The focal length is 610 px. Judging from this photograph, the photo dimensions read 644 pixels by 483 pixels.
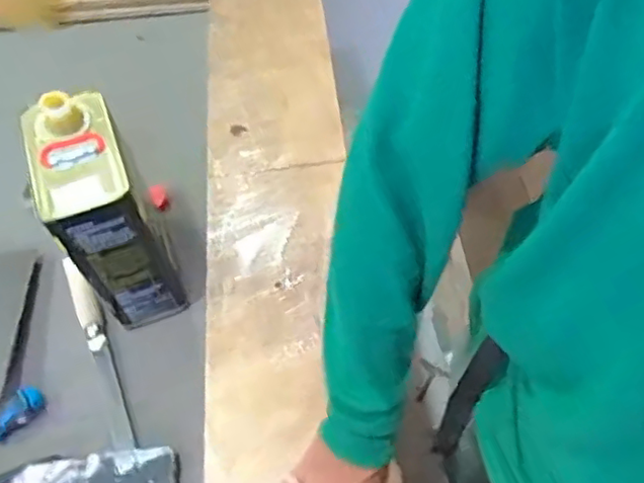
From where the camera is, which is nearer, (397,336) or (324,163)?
(397,336)

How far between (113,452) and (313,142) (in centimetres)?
50.0

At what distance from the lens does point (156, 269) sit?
727mm

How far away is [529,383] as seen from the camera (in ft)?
1.31

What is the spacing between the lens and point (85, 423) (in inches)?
28.66

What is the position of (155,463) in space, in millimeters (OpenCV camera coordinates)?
(-181, 244, 697)

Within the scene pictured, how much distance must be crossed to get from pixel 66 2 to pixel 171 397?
1612 mm

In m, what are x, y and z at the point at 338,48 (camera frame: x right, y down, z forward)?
(0.042, -0.467, 1.463)

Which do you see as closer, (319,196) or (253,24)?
(319,196)

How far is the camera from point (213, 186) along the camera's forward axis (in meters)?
0.88

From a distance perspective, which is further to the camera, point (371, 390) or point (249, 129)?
point (249, 129)

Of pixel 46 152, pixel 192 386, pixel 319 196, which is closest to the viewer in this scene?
pixel 46 152

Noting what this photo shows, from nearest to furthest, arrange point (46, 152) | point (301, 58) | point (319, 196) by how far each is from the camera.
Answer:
1. point (46, 152)
2. point (319, 196)
3. point (301, 58)

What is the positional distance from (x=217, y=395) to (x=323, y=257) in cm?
22.1

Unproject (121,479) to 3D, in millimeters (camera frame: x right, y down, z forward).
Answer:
(-214, 256, 685)

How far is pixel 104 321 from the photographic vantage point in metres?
0.80

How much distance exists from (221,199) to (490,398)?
50.5 centimetres

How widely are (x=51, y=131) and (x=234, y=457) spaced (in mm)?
395

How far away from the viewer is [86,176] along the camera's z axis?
63.2cm

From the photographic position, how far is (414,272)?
0.47 meters

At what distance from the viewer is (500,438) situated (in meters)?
0.50

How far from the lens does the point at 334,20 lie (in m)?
1.44

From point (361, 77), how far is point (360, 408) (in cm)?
111.1
